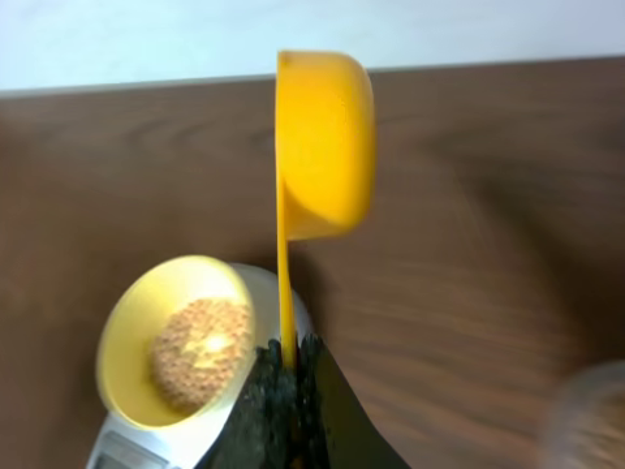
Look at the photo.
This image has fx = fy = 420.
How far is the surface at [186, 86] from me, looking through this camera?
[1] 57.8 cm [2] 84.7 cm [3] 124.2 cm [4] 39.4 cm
1

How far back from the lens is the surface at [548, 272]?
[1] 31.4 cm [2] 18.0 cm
1

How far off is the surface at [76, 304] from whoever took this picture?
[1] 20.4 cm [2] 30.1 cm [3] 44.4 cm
3

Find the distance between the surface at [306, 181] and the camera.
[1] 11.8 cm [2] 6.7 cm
1

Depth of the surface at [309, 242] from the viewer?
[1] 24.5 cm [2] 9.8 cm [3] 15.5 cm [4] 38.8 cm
4

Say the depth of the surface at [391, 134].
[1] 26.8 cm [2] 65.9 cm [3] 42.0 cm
3

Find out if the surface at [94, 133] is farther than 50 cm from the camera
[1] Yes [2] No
1

